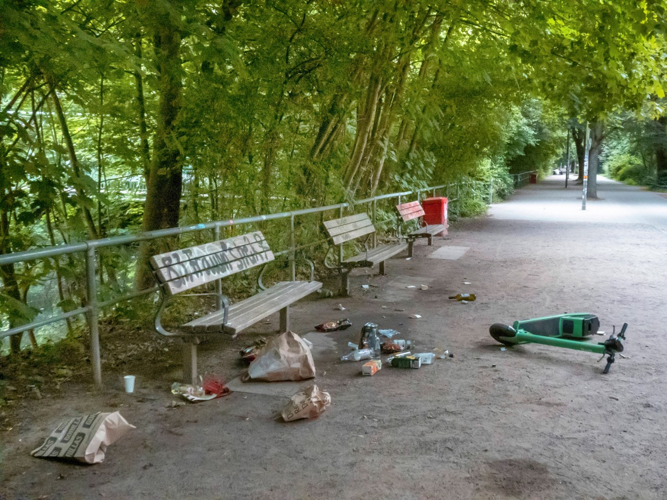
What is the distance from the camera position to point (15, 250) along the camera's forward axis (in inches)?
220

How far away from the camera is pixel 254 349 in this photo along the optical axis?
18.9 feet

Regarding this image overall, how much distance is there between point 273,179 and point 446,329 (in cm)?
322

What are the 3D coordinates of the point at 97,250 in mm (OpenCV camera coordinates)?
(-2284, 3, 6305)

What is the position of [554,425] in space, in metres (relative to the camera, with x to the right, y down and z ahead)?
(1.44, 1.14, 4.23)

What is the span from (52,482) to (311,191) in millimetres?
6736

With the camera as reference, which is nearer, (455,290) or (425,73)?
(455,290)

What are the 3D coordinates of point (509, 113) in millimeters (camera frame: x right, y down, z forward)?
(5301, -4111, 19562)

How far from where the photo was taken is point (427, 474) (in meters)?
3.55

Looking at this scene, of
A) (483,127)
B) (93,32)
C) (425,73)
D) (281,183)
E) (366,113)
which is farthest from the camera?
(483,127)

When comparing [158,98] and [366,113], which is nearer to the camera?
[158,98]

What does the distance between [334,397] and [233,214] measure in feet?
11.8

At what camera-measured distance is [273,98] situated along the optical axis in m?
7.68

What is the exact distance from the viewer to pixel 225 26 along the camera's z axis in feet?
22.4

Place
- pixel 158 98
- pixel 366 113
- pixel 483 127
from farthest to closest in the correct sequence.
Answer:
pixel 483 127 > pixel 366 113 > pixel 158 98

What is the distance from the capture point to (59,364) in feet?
17.7

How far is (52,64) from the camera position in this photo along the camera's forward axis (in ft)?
17.5

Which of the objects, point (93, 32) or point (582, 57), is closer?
point (93, 32)

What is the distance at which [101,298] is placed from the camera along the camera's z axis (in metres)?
5.98

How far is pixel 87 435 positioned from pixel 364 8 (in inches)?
288

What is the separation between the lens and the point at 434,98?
14.4 m

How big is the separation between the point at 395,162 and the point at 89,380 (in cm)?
1040

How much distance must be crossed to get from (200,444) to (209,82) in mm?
4104
